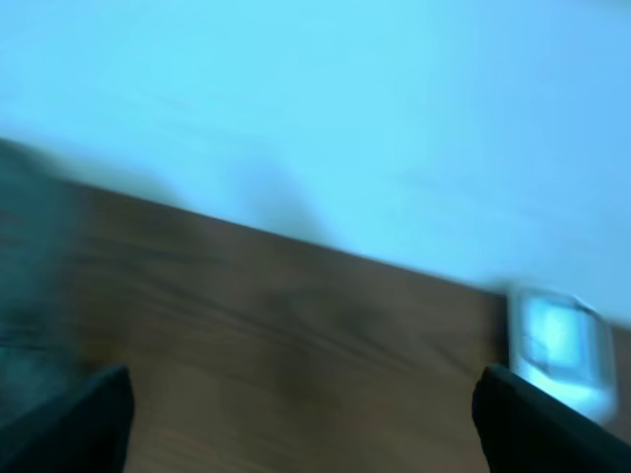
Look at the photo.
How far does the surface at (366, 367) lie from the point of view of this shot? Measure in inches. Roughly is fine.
19 in.
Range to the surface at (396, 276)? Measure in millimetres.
572 mm.
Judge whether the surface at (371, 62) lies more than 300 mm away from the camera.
Yes.
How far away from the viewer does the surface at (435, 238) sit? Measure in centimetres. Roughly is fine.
52 cm.
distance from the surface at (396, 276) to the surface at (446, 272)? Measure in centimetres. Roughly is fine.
6 cm.
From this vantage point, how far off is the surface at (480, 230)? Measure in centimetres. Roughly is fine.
50 cm.
